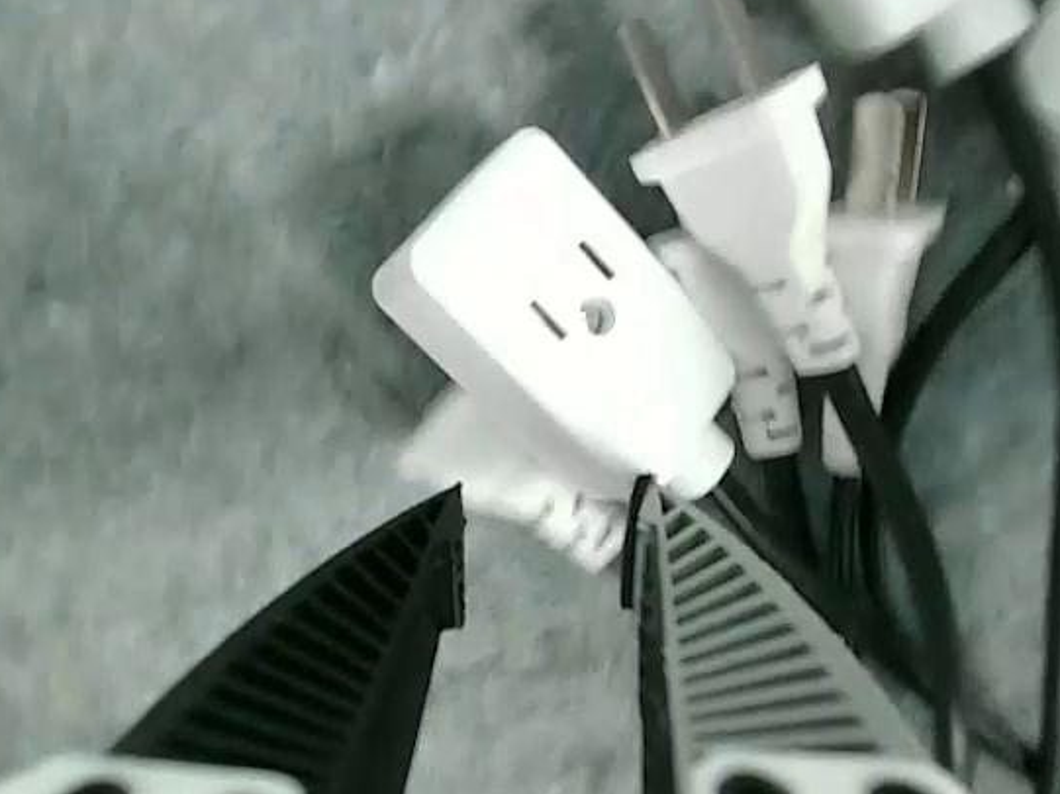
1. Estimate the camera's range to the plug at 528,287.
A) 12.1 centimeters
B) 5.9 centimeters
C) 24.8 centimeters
A
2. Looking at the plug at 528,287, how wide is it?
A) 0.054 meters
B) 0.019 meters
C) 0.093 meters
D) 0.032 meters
D
